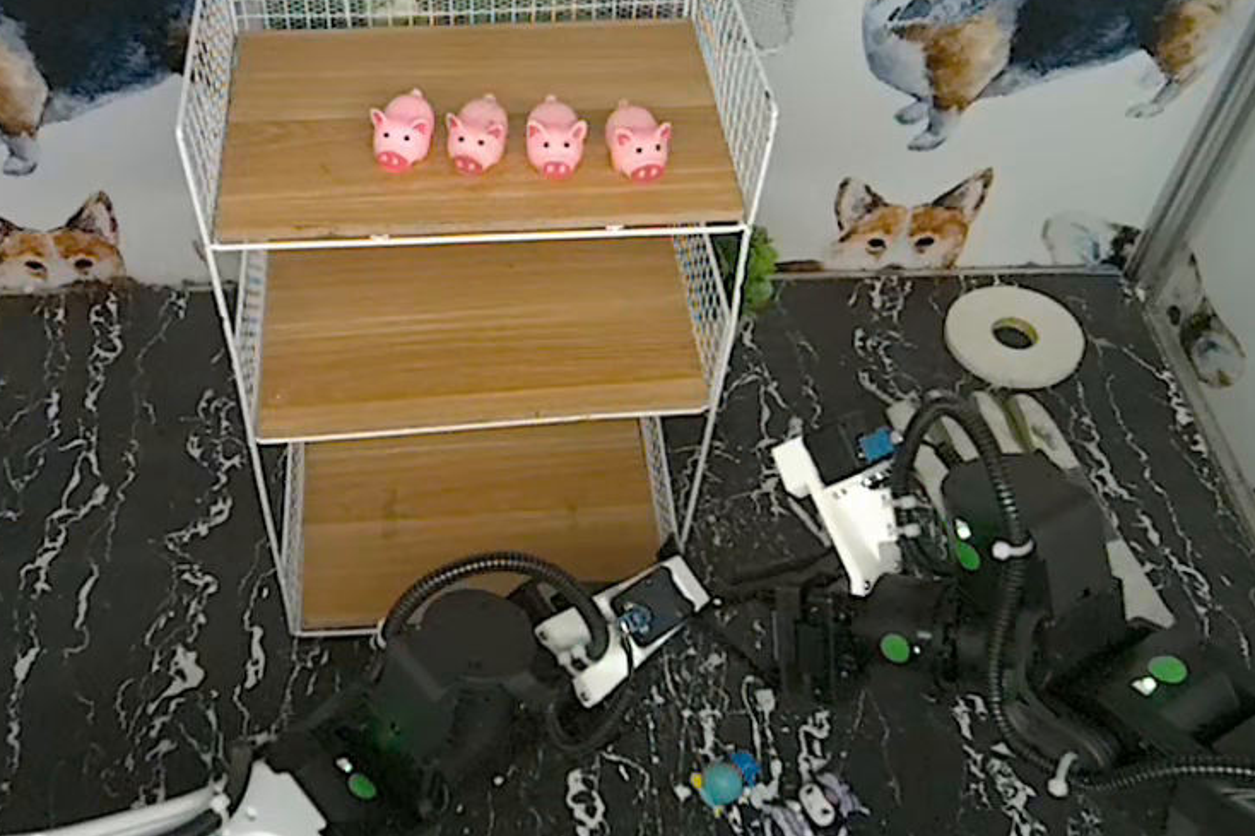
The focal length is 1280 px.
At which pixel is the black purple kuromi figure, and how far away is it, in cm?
(823, 804), 87.9 cm
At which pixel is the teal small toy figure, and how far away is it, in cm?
(720, 785), 89.8 cm
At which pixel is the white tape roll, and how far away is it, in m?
(1001, 332), 1.194 m
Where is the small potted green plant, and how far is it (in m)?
(765, 248), 1.059 m
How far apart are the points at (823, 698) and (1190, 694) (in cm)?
17.4
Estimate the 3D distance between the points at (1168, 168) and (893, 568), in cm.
70.8
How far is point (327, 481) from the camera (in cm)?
108.2
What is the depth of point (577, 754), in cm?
73.9
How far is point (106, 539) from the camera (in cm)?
106.0
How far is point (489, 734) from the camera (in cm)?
63.3
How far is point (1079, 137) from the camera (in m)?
1.157
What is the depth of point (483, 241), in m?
0.698
